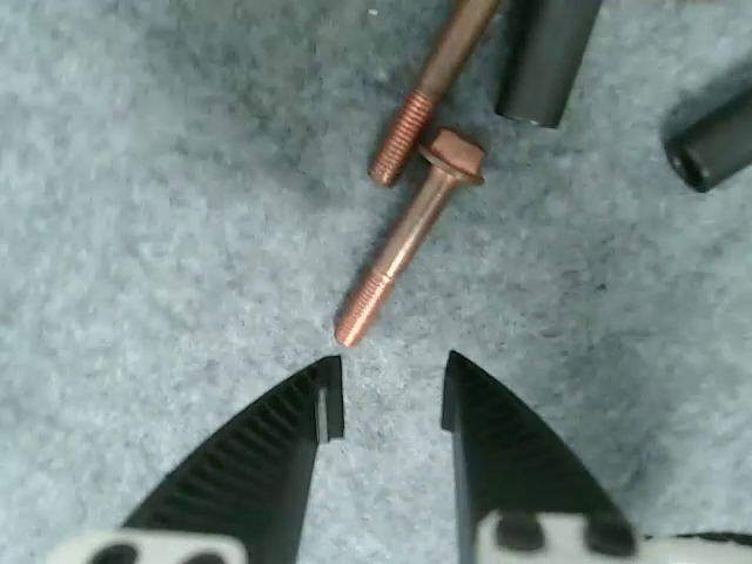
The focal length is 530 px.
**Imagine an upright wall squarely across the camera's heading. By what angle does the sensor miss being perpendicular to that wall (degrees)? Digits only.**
23

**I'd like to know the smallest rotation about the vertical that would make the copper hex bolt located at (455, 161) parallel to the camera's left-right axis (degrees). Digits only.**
67

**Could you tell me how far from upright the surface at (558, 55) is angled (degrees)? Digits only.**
86

